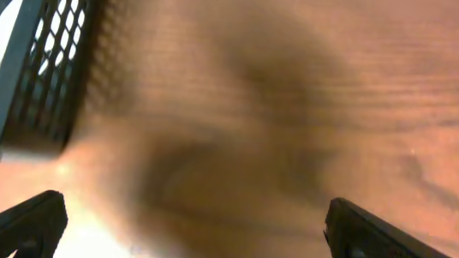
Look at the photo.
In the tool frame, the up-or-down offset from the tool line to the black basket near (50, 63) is 0.04 m up.
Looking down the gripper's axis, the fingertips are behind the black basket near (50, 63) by 0.06 m.
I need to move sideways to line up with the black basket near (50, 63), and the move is 0.07 m left.
